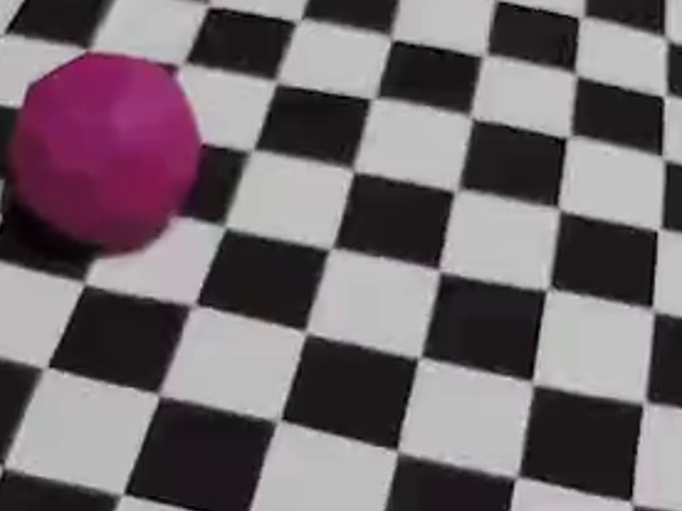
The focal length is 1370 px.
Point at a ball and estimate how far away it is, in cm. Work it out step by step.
Position in the image: (105, 146)
Edge pixels: (68, 241), (141, 59)
Size in pixels = sqrt((141 - 68)**2 + (241 - 59)**2) = 196 px
Physical size ~ 3.4 cm
Depth = focal length * physical size / size in pixels = 1370 * 3.4 / 196 = 23.8 cm
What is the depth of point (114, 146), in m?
0.224
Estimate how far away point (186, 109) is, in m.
0.233
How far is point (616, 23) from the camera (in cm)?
28.4
